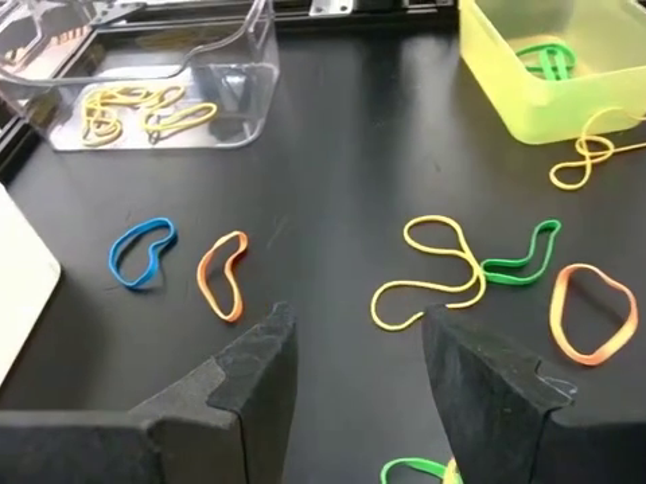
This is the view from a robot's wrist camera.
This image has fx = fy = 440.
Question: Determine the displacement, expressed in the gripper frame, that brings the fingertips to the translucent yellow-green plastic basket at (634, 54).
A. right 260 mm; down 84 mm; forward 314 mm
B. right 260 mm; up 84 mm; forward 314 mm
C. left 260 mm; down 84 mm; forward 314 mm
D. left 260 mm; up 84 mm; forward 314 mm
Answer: B

